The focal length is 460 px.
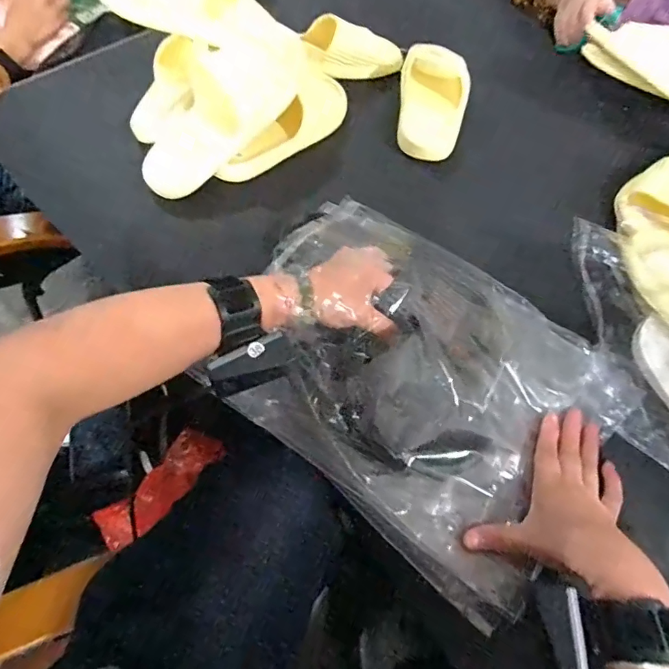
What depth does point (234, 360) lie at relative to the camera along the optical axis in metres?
0.36

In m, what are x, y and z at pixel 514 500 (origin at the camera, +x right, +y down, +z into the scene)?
(0.169, 0.155, 0.427)

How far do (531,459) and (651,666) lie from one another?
0.565ft

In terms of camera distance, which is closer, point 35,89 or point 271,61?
point 271,61

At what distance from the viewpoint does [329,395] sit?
0.42 m

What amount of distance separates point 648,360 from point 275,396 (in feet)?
1.14

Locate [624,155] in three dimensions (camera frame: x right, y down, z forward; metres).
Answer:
(0.434, -0.267, 0.681)

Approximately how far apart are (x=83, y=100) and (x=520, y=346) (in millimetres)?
701

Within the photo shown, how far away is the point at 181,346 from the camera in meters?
0.37

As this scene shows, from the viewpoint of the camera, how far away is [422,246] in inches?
20.44

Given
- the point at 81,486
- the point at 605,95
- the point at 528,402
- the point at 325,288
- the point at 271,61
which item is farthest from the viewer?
the point at 605,95

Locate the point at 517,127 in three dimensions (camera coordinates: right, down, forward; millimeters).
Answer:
(287, -325, 715)

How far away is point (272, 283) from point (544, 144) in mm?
551

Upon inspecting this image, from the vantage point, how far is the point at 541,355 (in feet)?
1.59

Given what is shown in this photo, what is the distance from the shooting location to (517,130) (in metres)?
0.71

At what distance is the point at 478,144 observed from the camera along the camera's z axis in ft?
2.32

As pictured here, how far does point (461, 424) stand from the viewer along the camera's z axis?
0.42 m

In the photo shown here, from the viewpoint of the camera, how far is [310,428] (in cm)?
42.6

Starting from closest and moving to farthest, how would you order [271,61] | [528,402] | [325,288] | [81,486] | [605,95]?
[325,288] → [528,402] → [271,61] → [81,486] → [605,95]

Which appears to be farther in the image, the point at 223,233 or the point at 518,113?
the point at 518,113

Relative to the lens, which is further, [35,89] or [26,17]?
[26,17]

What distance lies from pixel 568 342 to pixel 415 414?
21.1 cm

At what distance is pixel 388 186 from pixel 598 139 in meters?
0.34
